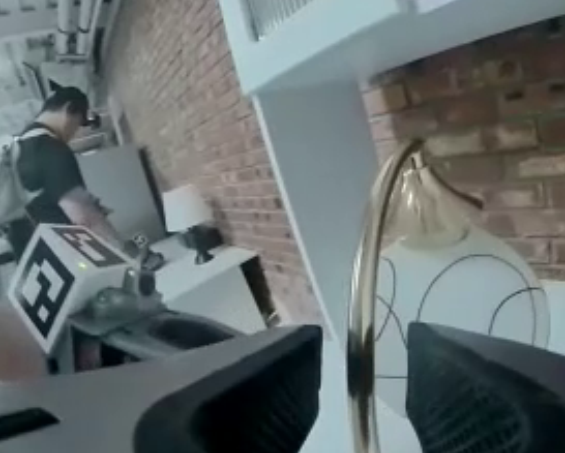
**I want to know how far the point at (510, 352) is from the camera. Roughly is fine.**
approx. 7 centimeters

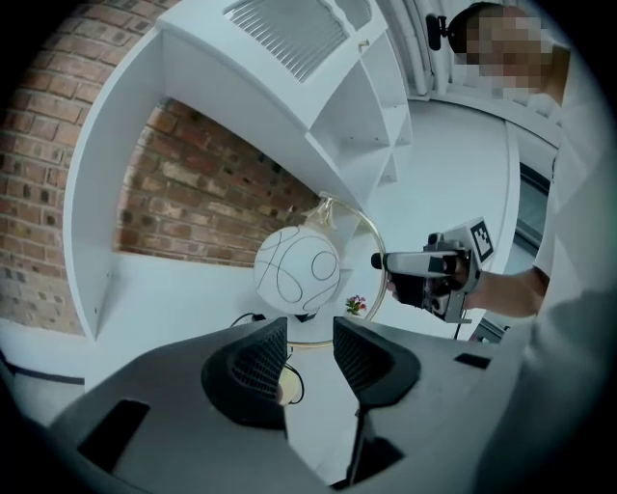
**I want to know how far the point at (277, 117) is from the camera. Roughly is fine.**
approx. 21 centimeters

